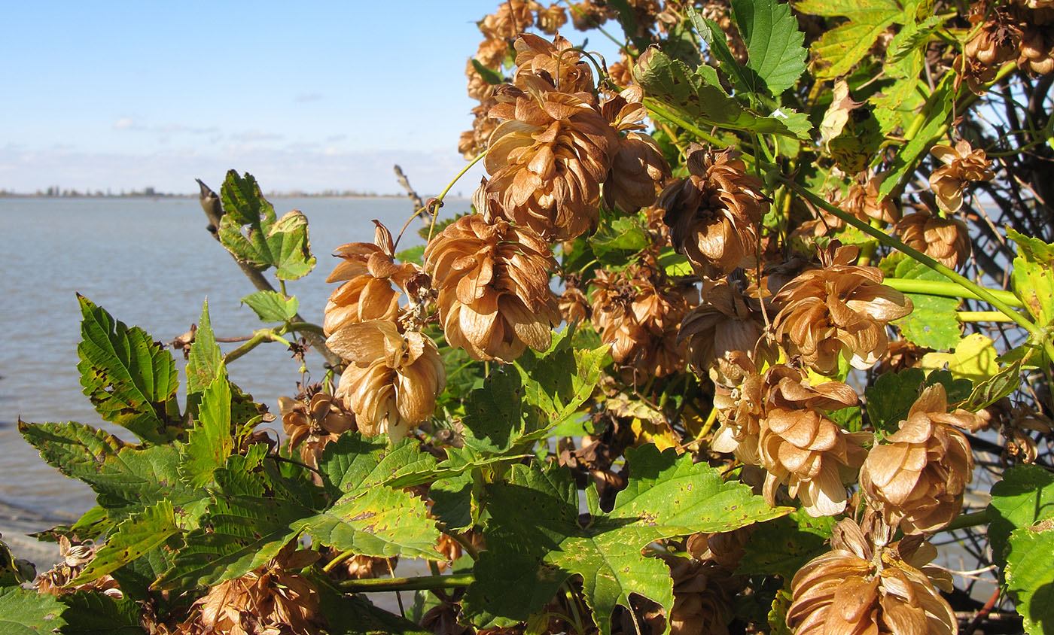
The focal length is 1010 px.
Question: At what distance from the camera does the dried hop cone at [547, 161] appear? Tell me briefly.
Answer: The z-distance from the camera to the dried hop cone at [547, 161] is 8.9 in.

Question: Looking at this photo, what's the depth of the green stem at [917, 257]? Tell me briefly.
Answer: The green stem at [917, 257] appears at a camera distance of 10.9 in.

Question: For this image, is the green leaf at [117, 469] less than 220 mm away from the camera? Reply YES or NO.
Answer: NO.

